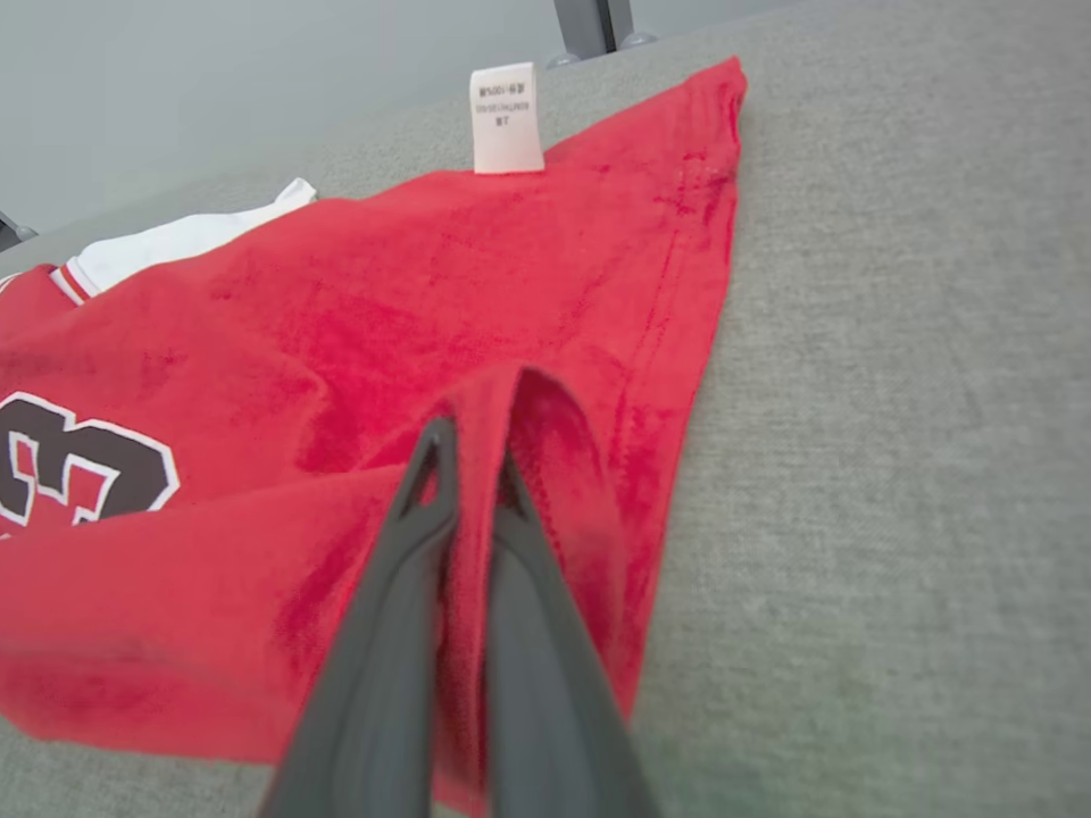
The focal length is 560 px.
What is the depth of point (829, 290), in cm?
13.5
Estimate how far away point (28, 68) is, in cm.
67.3
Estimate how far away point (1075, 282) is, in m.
0.115
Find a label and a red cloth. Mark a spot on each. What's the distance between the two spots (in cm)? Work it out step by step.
Label: pixel (501, 86), depth ≈ 16.7 cm
Red cloth: pixel (219, 399), depth ≈ 16.5 cm
Difference in the image plane ≈ 12.7 cm
Depth difference = 16.7 − 16.5 = 0.2 cm
Straight-line distance = √(difference in the image plane² + depth difference²) = √(12.7² + 0.2²) = 12.7 cm
